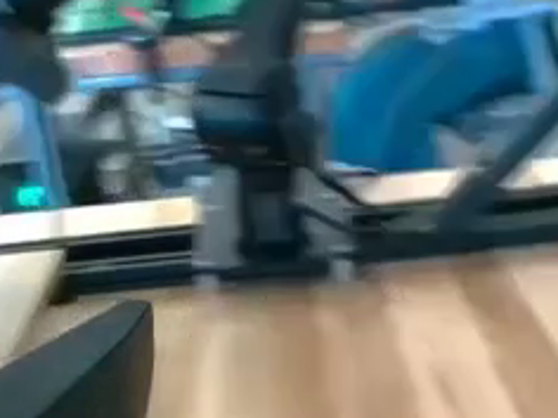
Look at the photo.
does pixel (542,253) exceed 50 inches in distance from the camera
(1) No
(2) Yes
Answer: 1
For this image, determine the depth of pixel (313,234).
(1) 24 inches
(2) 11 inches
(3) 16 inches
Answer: 1
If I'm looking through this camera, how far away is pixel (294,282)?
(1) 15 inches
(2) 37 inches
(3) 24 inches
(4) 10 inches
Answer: 3
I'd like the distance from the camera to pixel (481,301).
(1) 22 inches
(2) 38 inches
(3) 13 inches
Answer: 1
